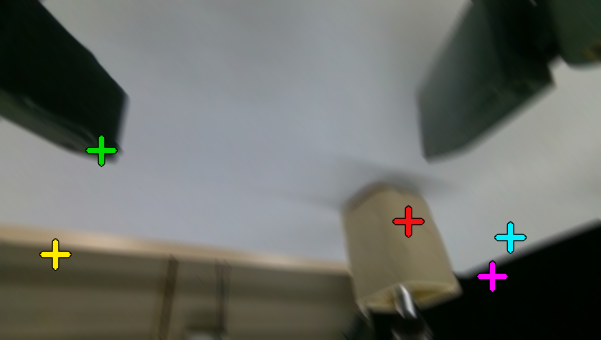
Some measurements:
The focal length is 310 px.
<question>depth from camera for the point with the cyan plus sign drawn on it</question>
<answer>about 502 mm</answer>
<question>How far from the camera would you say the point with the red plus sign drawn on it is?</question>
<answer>about 306 mm</answer>
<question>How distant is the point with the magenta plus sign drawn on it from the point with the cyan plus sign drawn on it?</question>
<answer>about 661 mm</answer>
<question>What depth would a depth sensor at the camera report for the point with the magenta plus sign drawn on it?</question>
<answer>about 1033 mm</answer>
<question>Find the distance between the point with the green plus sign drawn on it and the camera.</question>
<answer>about 81 mm</answer>
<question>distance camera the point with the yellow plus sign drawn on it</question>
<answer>about 1253 mm</answer>
